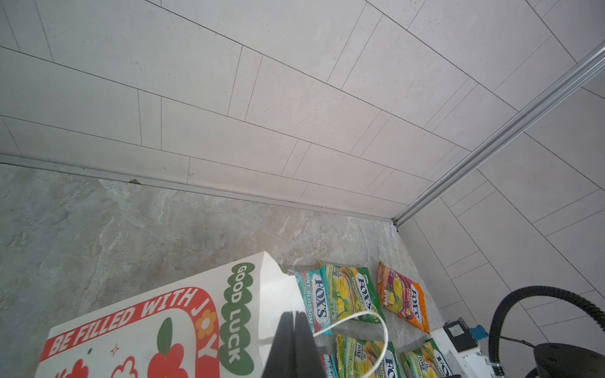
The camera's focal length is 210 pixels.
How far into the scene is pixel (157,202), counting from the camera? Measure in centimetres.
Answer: 47.5 cm
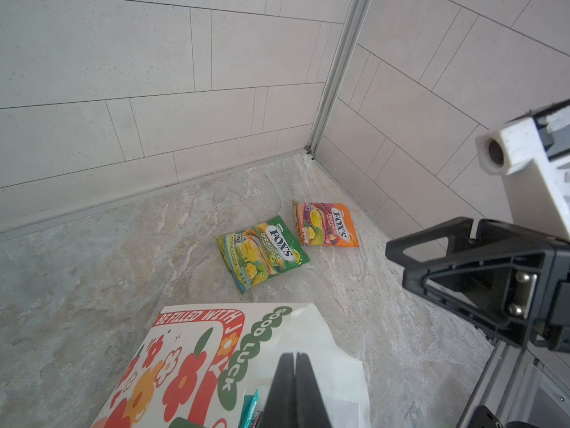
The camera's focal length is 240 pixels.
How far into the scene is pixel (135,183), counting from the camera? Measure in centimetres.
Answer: 56.9 cm
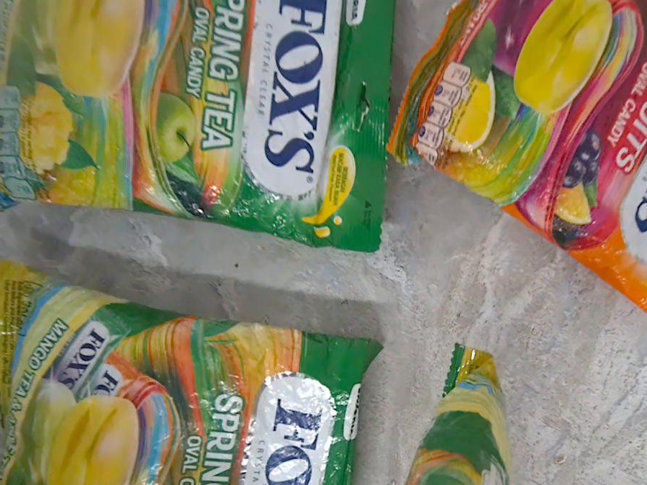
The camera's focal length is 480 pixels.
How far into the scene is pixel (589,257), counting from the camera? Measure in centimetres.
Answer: 20.2 cm
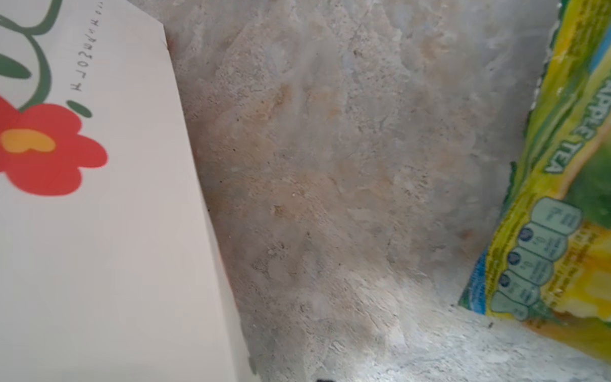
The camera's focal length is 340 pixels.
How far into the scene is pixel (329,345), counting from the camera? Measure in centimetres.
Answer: 17.9 cm
